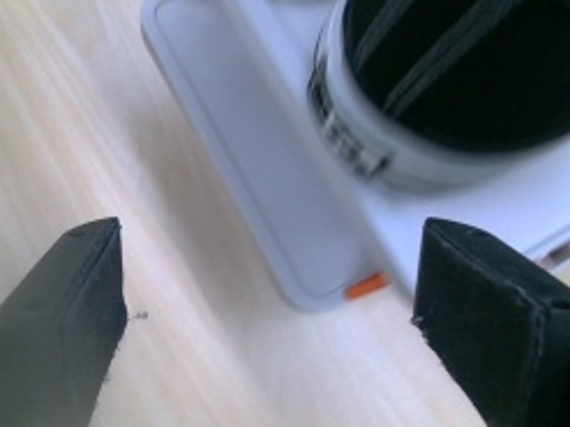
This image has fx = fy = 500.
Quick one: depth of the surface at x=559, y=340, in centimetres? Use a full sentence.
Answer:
In camera coordinates, the surface at x=559, y=340 has a depth of 7.2 cm.
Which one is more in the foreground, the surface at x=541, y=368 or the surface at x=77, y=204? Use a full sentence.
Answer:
Of the surface at x=541, y=368 and the surface at x=77, y=204, the shallower in depth is the surface at x=541, y=368.
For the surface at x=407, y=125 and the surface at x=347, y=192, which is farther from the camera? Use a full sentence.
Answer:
Seen from the camera, of the surface at x=407, y=125 and the surface at x=347, y=192 the further one is the surface at x=347, y=192.
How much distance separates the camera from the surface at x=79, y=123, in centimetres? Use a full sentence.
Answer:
Along the camera's viewing axis, the surface at x=79, y=123 is 31.6 cm out.
